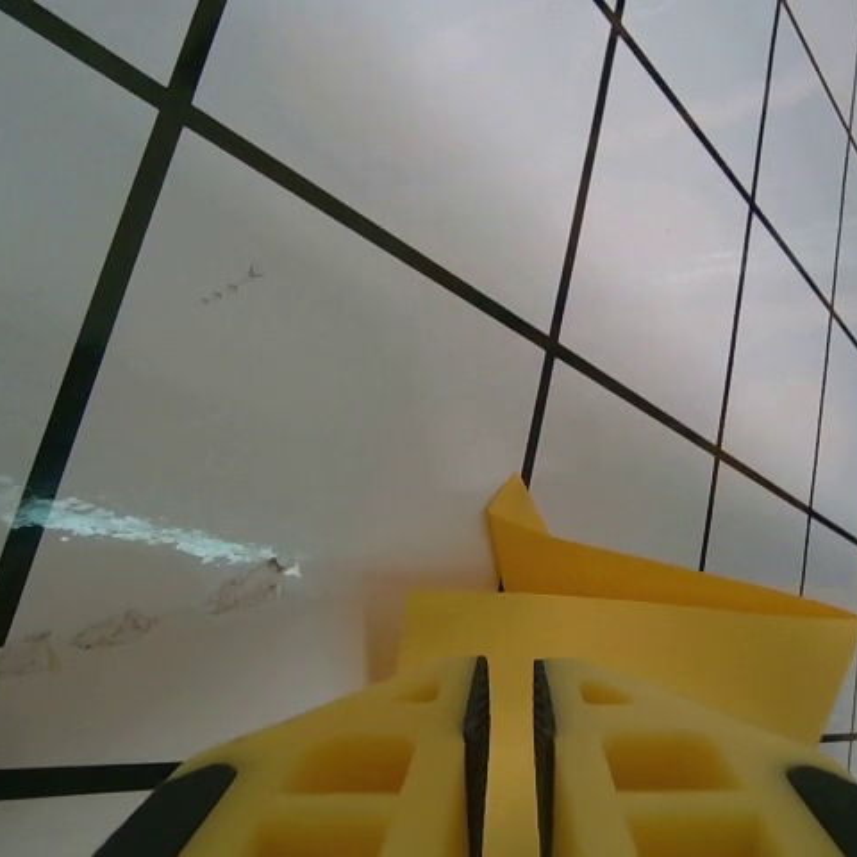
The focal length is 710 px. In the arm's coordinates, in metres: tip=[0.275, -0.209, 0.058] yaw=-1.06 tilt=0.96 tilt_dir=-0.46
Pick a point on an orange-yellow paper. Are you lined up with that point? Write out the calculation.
Orange-yellow paper: pixel (757, 652)
Going straight down, the gripper lands at: (298, 626)
Offset right in the picture ≈ 0.064 m
Offset up in the picture ≈ -0.008 m
Picture right, in the arm's axes = (cos(yaw), sin(yaw)) = (cos(-1.06), sin(-1.06)) = (0.489, -0.872)
Picture up, in the arm's axes = (-sin(yaw), cos(yaw)) = (0.872, 0.489)
Move = offset right · picture right + offset up · picture up = 0.064 · (0.489, -0.872) + (-0.008) · (0.872, 0.489) = (0.024, -0.060) m
Goal = tip + move = (0.275, -0.209) + (0.024, -0.060) = (0.299, -0.269) m
Length of the move = √(0.024² + (-0.060)²) = 0.065 m
Lined up (within 0.02 m)? 0.065 ≥ 0.02, so no
